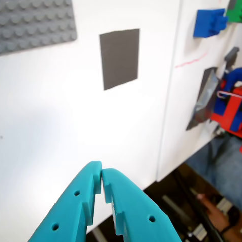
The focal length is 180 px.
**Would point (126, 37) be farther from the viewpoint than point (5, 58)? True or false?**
True.

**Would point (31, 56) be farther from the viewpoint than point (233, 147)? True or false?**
False.

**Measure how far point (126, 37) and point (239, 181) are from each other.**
roughly 17.2 in

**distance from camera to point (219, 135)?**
That's 18.5 in.

